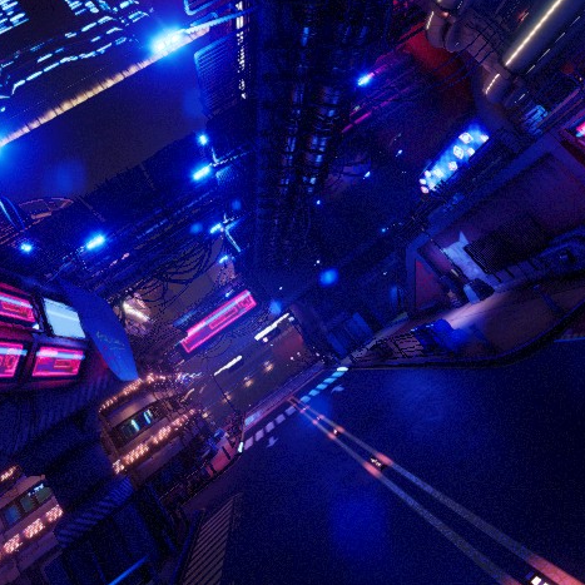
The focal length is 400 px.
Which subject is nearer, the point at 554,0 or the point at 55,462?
the point at 554,0

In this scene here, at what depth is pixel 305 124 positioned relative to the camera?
57.9 ft

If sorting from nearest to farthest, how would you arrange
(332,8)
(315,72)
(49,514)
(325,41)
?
(332,8)
(325,41)
(315,72)
(49,514)

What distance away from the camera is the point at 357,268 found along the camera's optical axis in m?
44.0

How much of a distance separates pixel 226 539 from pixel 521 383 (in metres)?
11.7

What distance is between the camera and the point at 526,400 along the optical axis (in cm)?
1048

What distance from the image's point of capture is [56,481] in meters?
17.4

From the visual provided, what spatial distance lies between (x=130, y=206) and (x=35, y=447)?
16775mm

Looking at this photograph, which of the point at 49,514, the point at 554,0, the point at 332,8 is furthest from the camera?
the point at 49,514

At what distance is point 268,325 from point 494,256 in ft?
92.3

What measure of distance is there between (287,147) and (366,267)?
89.6 ft

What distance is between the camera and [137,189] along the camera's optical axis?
27121 millimetres

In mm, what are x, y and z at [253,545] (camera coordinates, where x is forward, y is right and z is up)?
(13510, -1305, -7850)

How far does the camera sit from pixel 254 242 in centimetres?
3264

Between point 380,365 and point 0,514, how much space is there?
3136cm

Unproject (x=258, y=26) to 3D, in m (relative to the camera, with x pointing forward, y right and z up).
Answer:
(11.45, -1.03, 8.18)

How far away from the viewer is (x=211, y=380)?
7990 centimetres

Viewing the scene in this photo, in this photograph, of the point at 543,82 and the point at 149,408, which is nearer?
the point at 543,82

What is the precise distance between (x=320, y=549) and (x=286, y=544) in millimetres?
1887

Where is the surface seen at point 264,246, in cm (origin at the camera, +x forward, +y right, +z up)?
(3316, -239, 401)

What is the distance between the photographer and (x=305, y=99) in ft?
49.2

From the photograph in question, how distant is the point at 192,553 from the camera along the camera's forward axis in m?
17.0

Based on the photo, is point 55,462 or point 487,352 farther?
point 55,462
